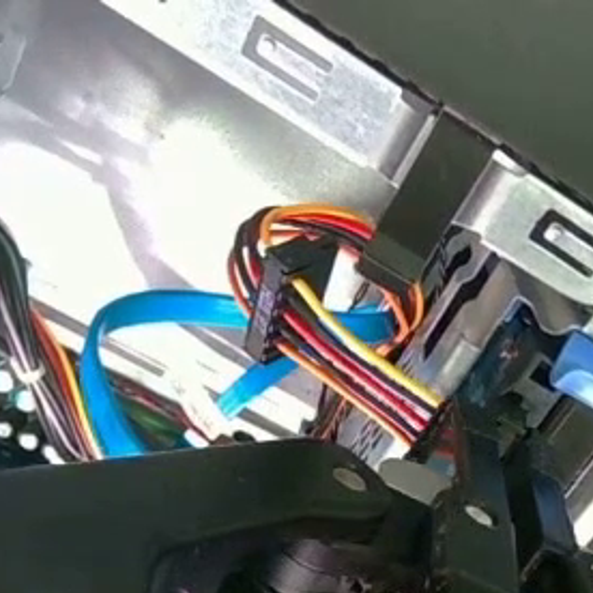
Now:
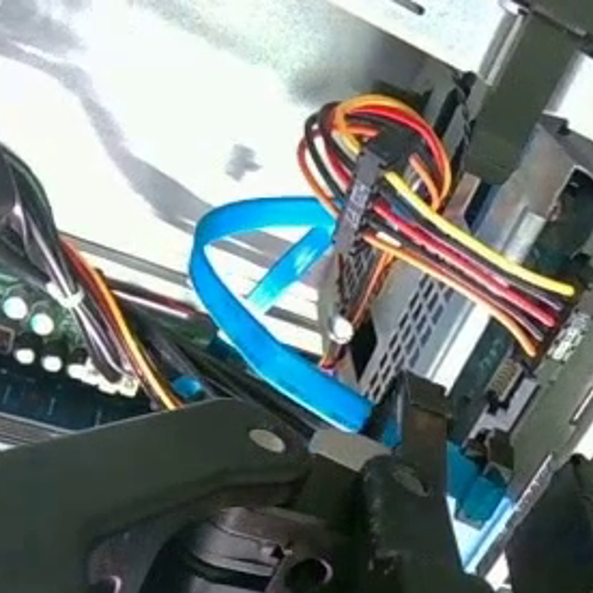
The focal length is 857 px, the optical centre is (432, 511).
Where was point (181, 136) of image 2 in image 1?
[197, 240]
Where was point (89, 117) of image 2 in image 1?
[110, 210]
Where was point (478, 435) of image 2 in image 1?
hidden
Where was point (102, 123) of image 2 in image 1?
[122, 218]
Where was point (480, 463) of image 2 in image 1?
out of view
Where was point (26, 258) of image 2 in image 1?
out of view
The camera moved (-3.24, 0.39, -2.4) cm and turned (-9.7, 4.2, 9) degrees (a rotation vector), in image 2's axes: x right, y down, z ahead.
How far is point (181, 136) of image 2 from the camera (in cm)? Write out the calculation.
Same point in image 1: (197, 240)
Lens distortion: small
With the camera's turn undone = (197, 240) rotated by (9.7, -4.2, -9) degrees = (53, 111)
Disparity in x = 53 - 181 = -128 px
Pixels from centre = 53 - 432 = -379 px
Depth = (focal length × move right - pixels from centre × move ahead) / disparity = (857 × (-3.24) - (-379) × (-2.4)) / (-128) = (-2776.68 - 909.6) / (-128) = -3686.28 / (-128) = 28.8 cm
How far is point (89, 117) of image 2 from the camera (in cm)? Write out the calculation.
Same point in image 1: (110, 210)
Lens distortion: too large to triangulate
Estimated depth ≈ 28.1 cm
